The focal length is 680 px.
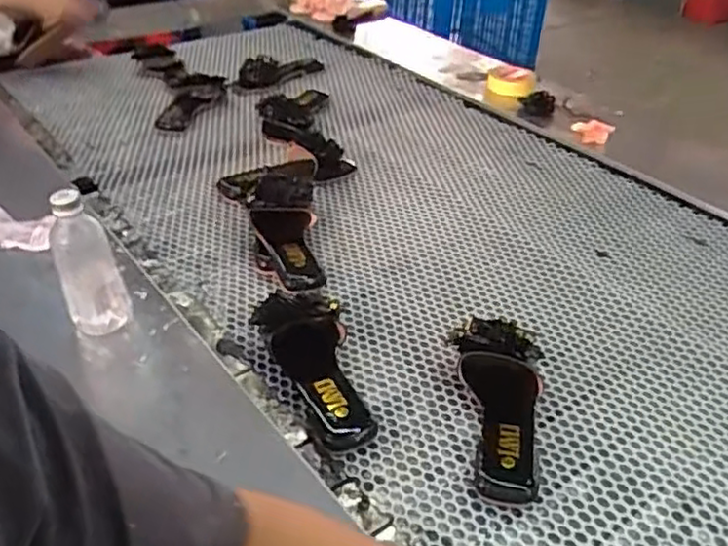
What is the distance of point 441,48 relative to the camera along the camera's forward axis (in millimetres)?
1788

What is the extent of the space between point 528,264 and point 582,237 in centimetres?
11.3

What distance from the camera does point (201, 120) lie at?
4.727 ft

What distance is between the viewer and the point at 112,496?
1.051ft

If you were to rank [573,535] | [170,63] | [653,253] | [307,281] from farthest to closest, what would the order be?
[170,63] → [653,253] → [307,281] → [573,535]

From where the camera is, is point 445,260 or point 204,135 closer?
point 445,260

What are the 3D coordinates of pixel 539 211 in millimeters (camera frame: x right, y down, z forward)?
(296, -104, 1135)

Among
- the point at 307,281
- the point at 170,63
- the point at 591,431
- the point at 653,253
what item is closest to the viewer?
the point at 591,431

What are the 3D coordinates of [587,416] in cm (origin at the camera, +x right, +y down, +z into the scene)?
(24.9, 16.0, 75.0)

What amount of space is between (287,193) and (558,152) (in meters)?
0.579

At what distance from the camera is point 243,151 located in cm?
136.1

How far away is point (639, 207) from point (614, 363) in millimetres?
386

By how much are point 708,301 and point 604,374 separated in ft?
0.790

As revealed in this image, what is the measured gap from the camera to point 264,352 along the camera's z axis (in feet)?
2.683

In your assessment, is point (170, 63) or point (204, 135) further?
point (170, 63)

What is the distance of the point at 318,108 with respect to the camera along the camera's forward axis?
57.56 inches

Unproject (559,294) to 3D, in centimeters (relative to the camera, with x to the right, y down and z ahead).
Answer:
(27.6, 3.1, 94.9)

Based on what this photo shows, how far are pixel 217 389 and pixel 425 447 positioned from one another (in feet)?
0.760

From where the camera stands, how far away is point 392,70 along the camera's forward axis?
1675 millimetres

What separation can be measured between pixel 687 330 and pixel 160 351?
0.659 m

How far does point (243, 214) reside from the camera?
3.587 feet

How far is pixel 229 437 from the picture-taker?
0.715 m
